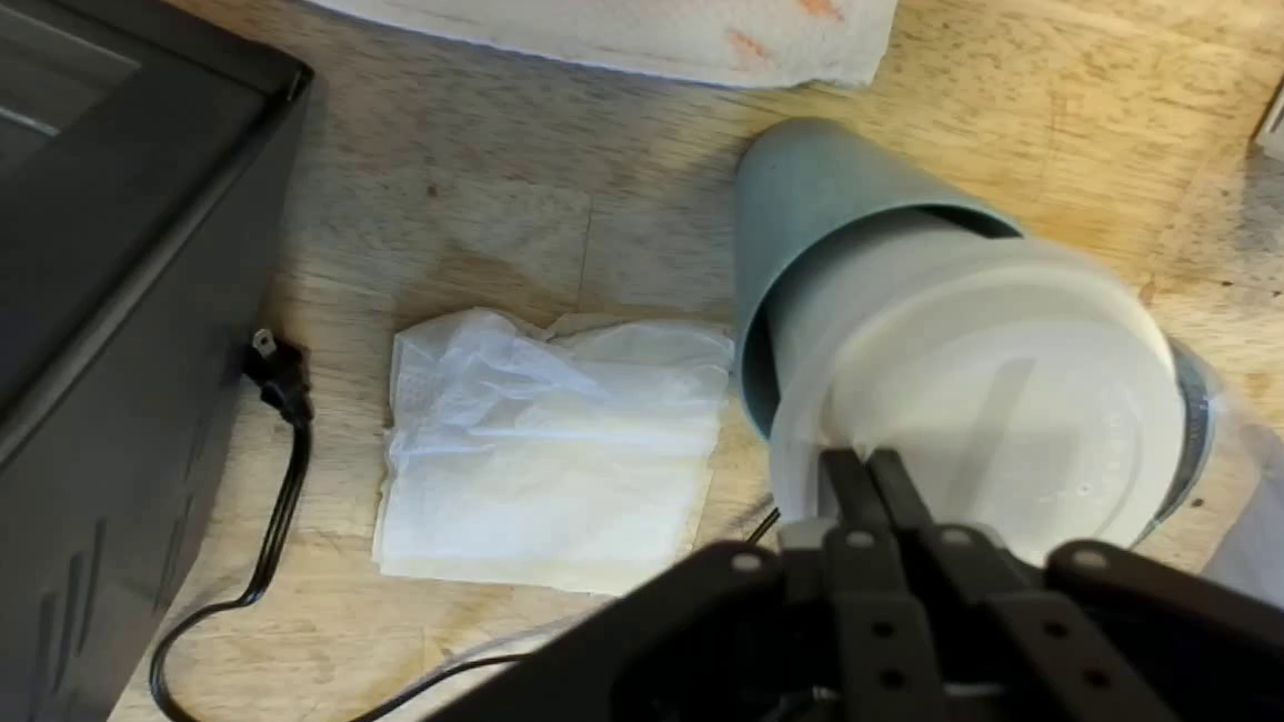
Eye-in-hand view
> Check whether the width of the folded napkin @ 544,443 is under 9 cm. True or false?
false
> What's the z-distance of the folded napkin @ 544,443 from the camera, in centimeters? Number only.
37.0
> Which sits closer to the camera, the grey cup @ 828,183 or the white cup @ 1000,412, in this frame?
white cup
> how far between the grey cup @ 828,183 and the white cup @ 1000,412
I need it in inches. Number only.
3.4
